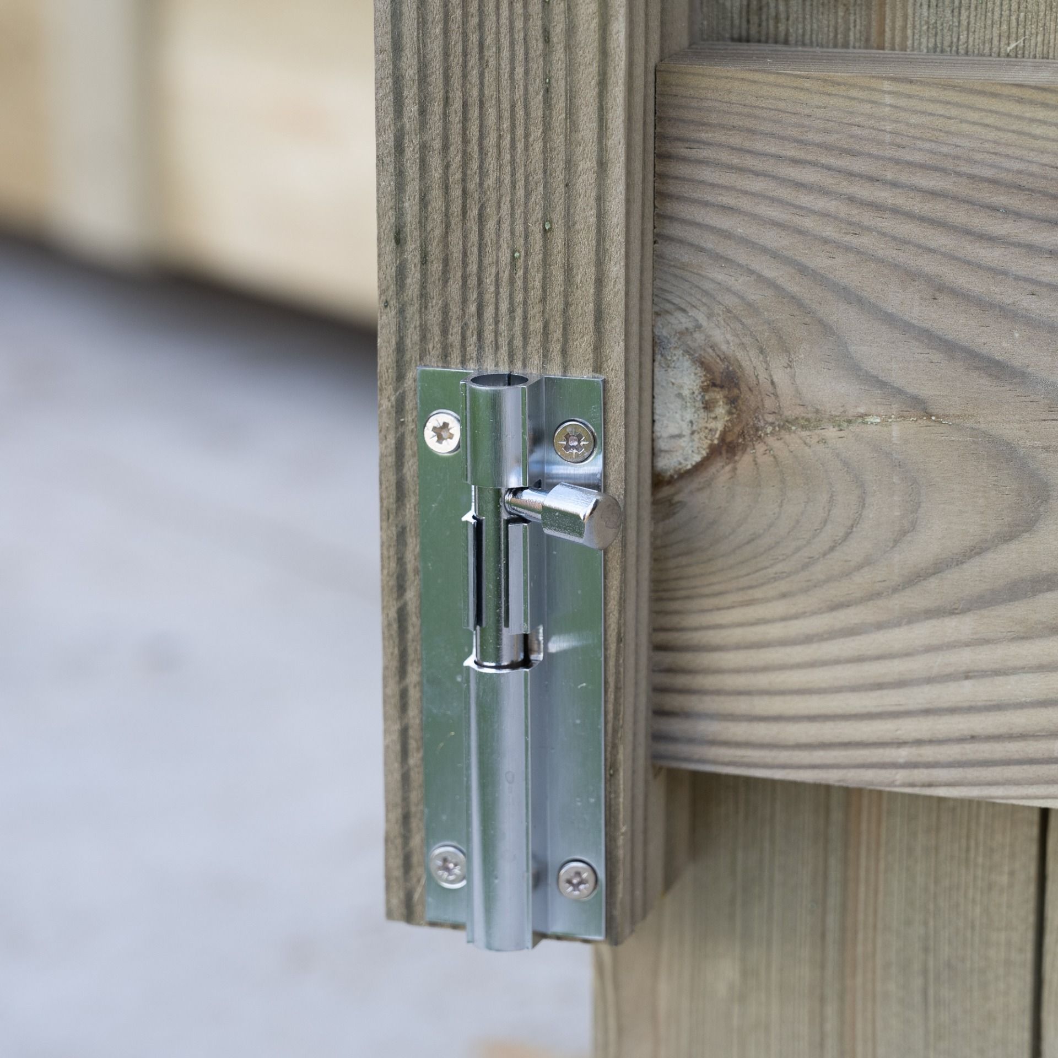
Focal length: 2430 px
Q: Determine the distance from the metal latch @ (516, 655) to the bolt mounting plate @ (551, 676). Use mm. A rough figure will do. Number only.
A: 9
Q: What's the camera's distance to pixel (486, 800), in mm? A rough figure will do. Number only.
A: 429
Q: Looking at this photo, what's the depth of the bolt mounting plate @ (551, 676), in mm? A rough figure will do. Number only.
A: 432
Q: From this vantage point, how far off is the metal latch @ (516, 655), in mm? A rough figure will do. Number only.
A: 427
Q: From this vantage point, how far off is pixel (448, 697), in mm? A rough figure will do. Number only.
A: 439
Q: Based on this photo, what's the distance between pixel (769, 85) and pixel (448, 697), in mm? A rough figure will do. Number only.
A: 122
